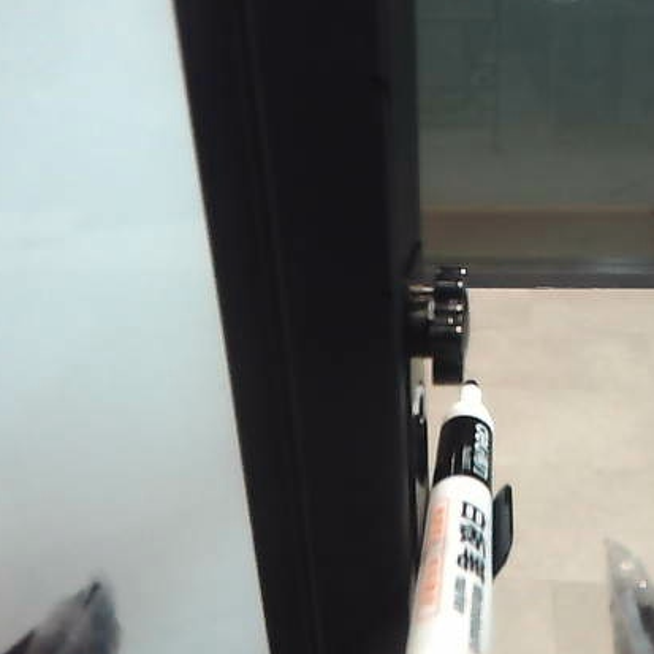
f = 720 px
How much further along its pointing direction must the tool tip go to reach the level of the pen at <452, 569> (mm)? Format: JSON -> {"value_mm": 34}
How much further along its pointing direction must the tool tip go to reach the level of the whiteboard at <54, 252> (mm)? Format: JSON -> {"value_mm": 62}
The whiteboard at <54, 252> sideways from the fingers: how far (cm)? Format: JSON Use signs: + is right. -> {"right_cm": -6.5}
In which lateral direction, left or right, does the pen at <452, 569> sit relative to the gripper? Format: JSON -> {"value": "right"}
